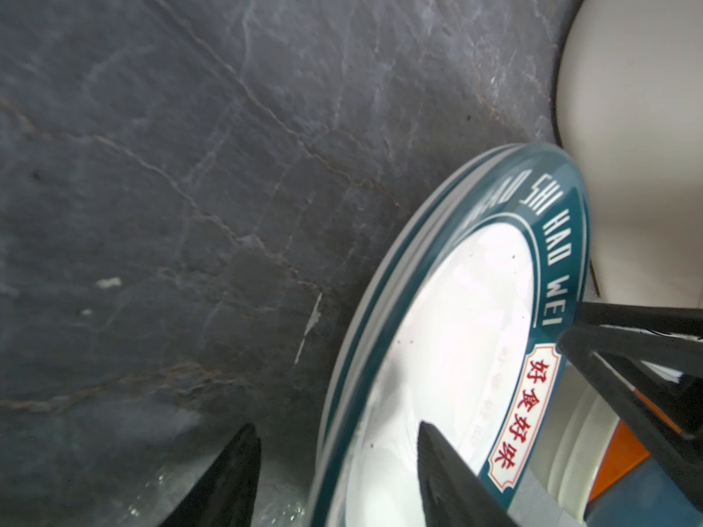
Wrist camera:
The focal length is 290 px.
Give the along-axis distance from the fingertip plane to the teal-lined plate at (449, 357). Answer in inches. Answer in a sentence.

The approach depth from the fingertips to the teal-lined plate at (449, 357) is about 1.8 in.

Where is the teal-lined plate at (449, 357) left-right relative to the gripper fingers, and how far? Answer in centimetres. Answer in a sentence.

Seen from the wrist camera, the teal-lined plate at (449, 357) is offset from the fingertips by 5.4 cm right.

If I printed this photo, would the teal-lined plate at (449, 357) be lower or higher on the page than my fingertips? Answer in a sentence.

The teal-lined plate at (449, 357) is higher in the photo.

